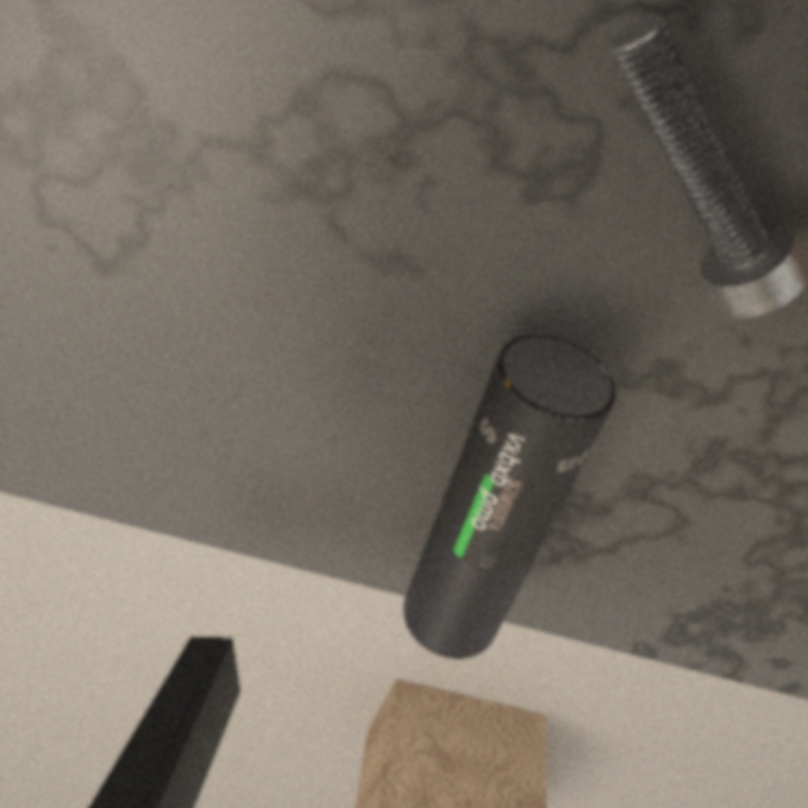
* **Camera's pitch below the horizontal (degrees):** 48
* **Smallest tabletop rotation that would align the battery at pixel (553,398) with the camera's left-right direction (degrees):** 77
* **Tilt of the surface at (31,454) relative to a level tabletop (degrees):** 0
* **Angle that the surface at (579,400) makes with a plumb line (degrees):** 0
